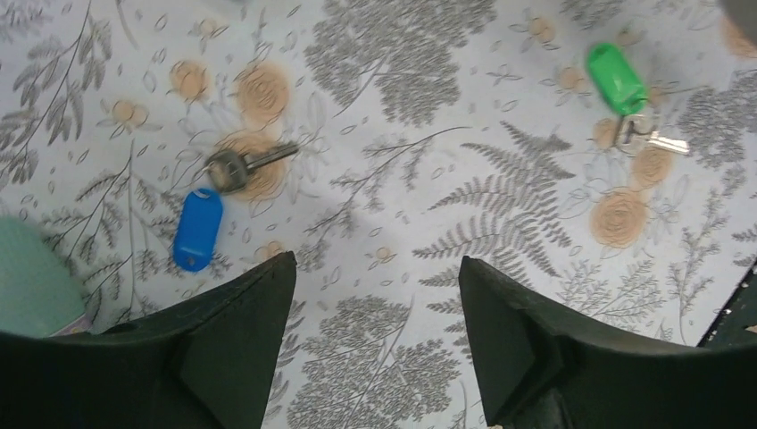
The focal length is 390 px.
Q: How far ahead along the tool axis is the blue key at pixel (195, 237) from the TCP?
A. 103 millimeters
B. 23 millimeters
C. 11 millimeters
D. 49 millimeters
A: D
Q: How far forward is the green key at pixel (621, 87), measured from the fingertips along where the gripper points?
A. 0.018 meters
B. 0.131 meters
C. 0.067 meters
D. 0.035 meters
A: B
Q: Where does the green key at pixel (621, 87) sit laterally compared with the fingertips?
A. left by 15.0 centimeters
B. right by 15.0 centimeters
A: B
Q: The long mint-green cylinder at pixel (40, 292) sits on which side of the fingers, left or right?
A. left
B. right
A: A
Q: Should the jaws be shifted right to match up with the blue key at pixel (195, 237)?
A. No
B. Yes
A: A
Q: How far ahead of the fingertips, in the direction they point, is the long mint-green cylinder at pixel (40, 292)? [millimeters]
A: 9 millimeters
